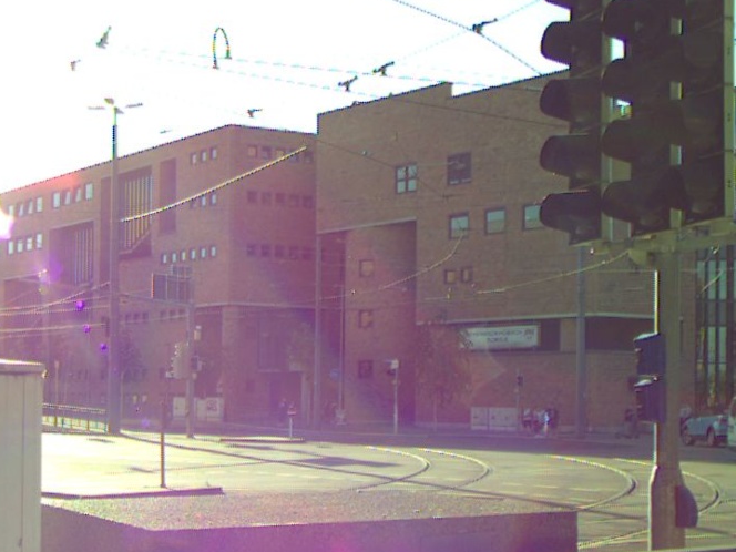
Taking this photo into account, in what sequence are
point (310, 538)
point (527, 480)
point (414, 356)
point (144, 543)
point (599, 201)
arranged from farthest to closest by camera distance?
point (414, 356) → point (527, 480) → point (310, 538) → point (144, 543) → point (599, 201)

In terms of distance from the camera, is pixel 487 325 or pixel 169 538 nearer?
pixel 169 538

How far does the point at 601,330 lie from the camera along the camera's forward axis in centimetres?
7279

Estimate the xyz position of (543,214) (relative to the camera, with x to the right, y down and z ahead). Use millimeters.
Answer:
(828, -280, 5755)

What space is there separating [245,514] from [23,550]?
4.15 metres

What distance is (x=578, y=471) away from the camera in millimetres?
23226

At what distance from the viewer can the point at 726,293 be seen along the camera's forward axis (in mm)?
71680

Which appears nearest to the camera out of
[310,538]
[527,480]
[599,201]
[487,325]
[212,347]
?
[599,201]

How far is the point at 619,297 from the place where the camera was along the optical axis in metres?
67.4

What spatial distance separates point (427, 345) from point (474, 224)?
10.1 metres

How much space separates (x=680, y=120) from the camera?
5133 mm

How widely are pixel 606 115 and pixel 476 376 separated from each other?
2551 inches

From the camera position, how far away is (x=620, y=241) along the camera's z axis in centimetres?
559

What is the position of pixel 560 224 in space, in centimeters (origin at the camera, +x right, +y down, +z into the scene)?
(91, -23, 578)

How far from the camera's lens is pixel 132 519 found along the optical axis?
42.0 feet

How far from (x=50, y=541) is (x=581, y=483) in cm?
1157

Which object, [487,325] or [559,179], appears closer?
[559,179]

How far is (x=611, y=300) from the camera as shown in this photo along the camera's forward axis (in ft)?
220

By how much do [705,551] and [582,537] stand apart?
119cm

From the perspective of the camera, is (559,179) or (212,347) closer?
(559,179)

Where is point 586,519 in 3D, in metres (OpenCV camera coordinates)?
(2.67, 2.96, 14.40)

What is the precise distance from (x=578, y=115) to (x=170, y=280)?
40.0m

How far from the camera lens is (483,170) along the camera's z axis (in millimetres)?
71002
